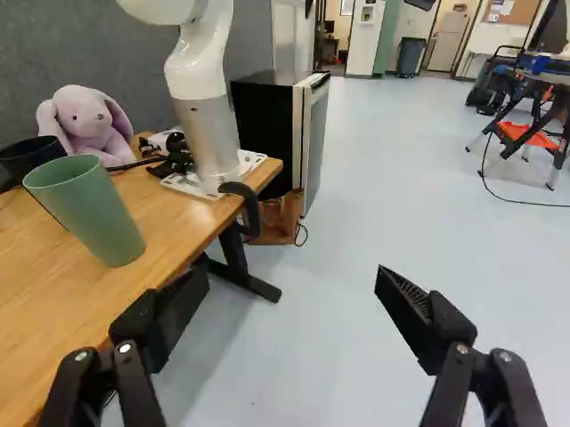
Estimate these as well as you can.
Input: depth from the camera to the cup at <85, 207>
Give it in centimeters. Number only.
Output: 28.1
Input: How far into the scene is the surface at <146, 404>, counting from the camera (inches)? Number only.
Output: 3.2
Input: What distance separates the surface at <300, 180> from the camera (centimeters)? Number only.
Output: 130.8
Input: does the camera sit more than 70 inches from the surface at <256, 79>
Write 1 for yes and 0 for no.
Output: 0
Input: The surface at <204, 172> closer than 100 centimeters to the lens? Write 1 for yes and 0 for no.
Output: 1
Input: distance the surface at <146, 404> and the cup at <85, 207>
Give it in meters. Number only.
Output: 0.310
